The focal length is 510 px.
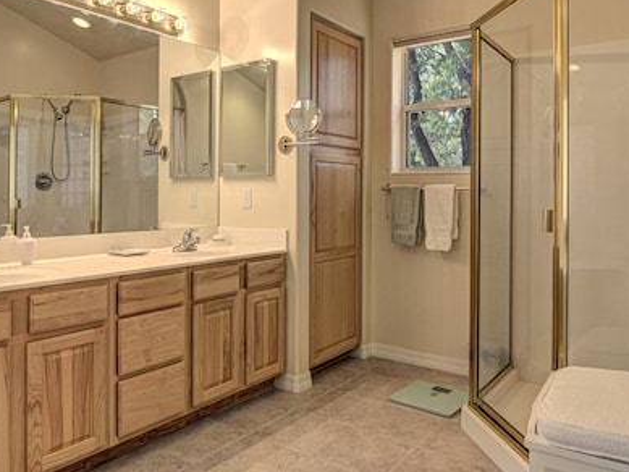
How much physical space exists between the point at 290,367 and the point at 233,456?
819mm

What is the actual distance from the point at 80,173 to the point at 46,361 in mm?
986

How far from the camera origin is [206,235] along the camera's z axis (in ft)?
10.7

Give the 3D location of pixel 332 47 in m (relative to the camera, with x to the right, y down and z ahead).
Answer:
(0.11, -1.22, 3.24)

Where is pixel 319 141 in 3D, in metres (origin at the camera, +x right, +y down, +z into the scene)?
(0.03, -0.59, 3.13)

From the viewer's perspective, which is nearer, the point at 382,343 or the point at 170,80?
the point at 170,80

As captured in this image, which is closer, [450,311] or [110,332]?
[110,332]

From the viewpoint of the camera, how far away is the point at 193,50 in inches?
121

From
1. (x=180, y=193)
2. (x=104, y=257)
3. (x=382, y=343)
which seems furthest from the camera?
(x=382, y=343)

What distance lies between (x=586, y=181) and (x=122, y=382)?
2270 mm

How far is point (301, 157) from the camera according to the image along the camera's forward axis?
3.03m

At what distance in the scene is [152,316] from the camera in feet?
7.58

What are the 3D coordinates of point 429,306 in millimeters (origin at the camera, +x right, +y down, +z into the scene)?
(778, 469, 3534)

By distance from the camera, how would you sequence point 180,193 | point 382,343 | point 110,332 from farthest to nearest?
point 382,343, point 180,193, point 110,332

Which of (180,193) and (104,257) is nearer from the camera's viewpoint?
(104,257)

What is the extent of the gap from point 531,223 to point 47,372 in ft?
7.72

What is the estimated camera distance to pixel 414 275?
3586 mm

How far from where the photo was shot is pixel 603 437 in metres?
1.28

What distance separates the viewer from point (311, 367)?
324cm

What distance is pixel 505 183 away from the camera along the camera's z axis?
2.85m

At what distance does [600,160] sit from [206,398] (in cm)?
225

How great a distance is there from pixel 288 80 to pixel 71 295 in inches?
67.8

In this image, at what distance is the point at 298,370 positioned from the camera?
311 centimetres
